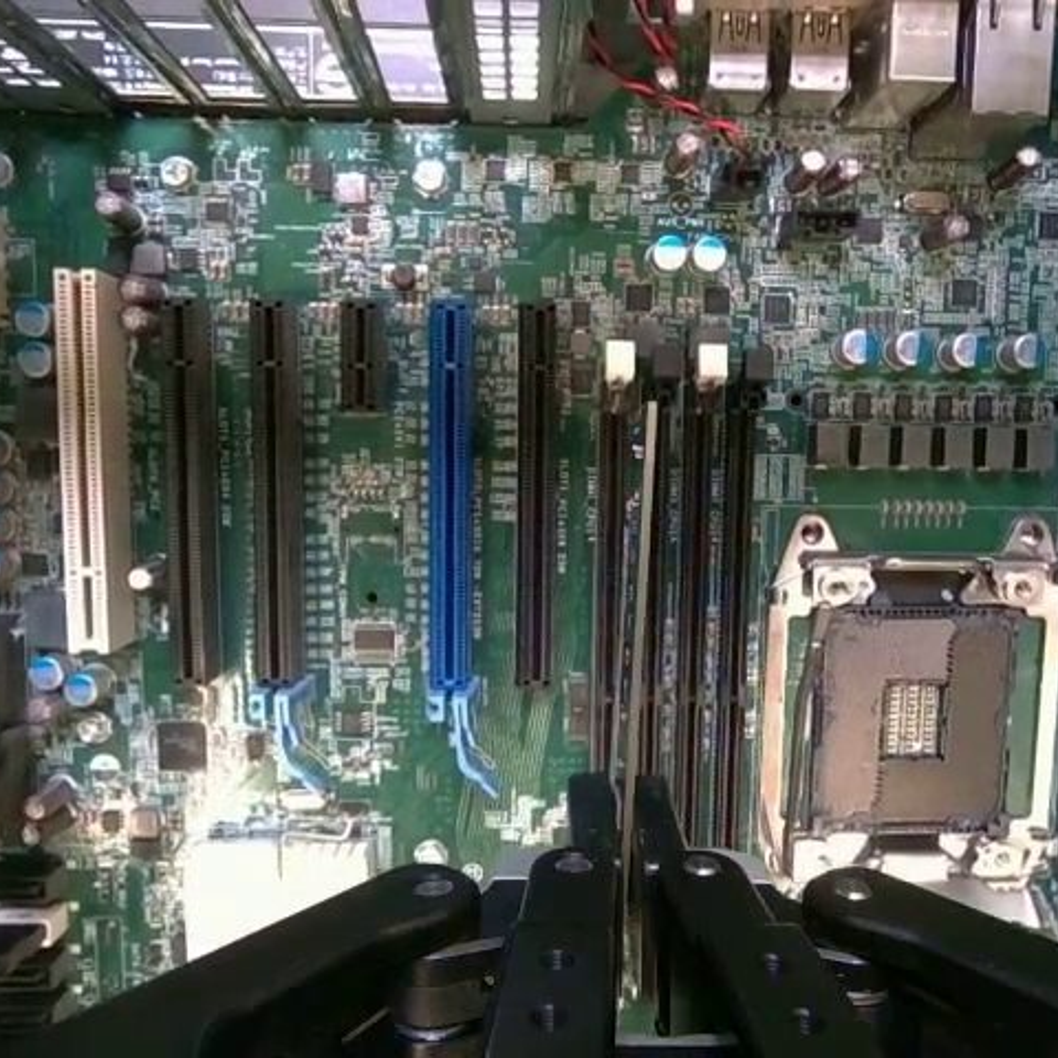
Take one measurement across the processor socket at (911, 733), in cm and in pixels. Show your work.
Physical span ≈ 8.0 cm
Endpoints: (911, 556), (911, 869)
Span in pixels = 869 − 556 = 313 px
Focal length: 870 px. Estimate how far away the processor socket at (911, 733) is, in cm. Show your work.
Depth = focal length × physical span ÷ span in pixels = 870 × 8.0 ÷ 313 = 22.2 cm
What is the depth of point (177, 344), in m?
0.195
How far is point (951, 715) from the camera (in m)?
0.218
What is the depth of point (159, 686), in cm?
21.3
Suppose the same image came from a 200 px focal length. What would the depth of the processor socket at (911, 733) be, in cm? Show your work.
Depth = focal length × physical span ÷ span in pixels = 200 × 8.0 ÷ 313 = 5.1 cm
